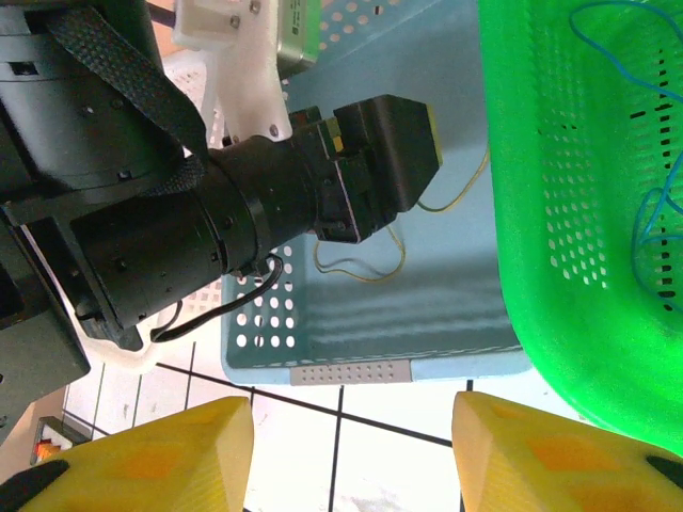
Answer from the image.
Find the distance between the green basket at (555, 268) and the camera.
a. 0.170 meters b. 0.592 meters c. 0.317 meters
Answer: a
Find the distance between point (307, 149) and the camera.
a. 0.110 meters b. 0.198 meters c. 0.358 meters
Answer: b
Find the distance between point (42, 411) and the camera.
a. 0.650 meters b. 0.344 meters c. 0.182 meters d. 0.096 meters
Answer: a
